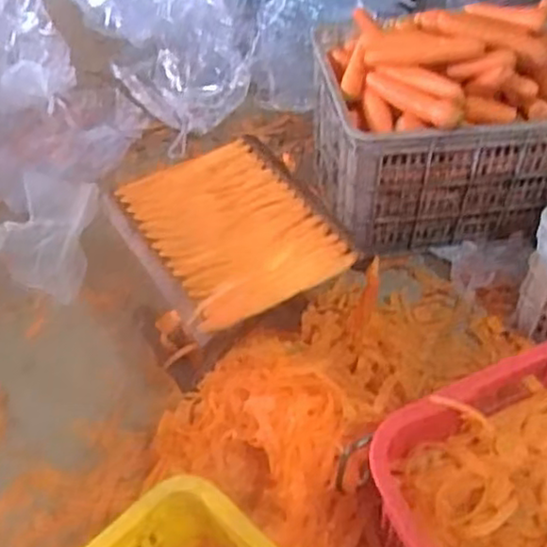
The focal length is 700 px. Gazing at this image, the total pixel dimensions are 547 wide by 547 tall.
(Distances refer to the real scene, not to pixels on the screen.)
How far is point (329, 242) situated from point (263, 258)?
9.5 centimetres

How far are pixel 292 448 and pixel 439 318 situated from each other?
0.491 metres

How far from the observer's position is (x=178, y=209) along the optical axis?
101.9cm

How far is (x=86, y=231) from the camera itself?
4.553ft

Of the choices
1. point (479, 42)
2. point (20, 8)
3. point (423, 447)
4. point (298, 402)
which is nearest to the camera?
point (423, 447)

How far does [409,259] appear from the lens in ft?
4.422

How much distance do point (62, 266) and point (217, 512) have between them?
0.806 m

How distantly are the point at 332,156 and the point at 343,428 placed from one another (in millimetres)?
704

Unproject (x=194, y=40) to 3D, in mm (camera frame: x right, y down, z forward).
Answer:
(-184, -548, 1665)

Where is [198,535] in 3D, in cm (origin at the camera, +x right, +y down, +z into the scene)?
(-8.9, 31.1, 82.6)

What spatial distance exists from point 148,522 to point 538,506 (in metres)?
0.425

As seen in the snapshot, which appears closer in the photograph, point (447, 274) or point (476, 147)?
point (476, 147)

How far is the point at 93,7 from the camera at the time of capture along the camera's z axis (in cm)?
185.1

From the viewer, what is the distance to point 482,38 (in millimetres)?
1181

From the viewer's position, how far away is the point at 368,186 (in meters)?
1.236

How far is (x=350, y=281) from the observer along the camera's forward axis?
4.299 ft

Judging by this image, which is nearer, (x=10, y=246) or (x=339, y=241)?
(x=339, y=241)

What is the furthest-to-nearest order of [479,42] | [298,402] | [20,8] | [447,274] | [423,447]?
[20,8] > [447,274] > [479,42] > [298,402] > [423,447]

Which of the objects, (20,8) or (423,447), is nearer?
(423,447)

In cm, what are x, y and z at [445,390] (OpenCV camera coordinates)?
(20.3, 13.9, 81.0)

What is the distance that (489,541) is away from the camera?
2.485 ft

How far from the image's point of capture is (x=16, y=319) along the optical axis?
4.244ft

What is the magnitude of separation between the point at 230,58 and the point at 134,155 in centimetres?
32.2
